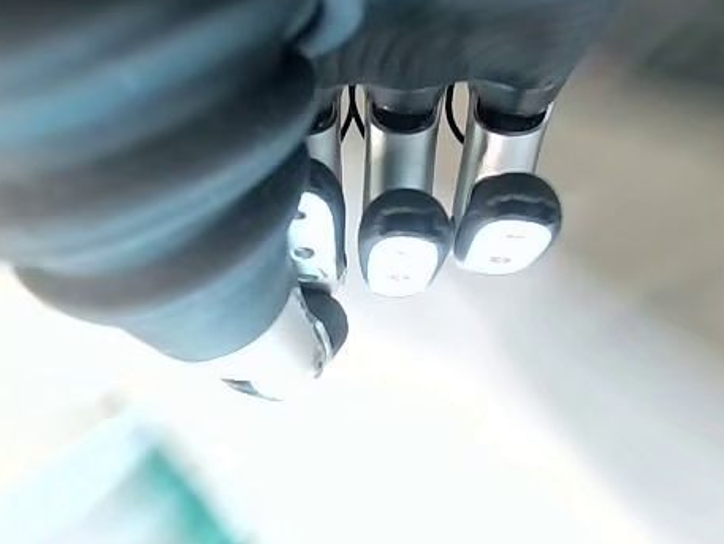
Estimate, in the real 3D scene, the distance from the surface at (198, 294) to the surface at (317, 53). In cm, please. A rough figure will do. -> It comes to 4 cm.
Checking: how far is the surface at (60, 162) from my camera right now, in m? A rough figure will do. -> It's roughly 0.05 m from the lens.
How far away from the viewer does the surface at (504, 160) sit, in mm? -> 119 mm or so.
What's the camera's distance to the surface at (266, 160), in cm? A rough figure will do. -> Somewhere near 7 cm.
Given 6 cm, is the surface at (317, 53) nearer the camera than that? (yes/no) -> No.
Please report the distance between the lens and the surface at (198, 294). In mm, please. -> 70 mm or so.
